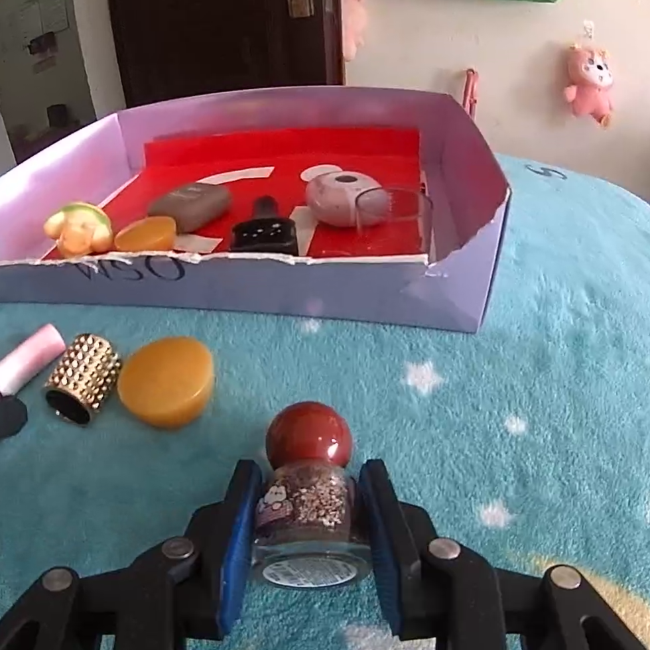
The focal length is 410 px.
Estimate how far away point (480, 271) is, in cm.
14.1
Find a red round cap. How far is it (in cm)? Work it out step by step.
Position in the image: (305, 430)
Edge pixels: (266, 435), (351, 433)
Apparent span = sqrt((351 - 266)^2 + (435 - 433)^2) = 85 px
Actual span ≈ 2.4 cm
Distance from the camera = focal length * actual span / apparent span = 410 * 2.4 / 85 = 11.6 cm
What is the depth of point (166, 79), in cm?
96.0
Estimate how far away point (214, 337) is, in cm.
17.6
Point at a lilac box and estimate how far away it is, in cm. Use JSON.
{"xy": [439, 288], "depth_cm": 14.7}
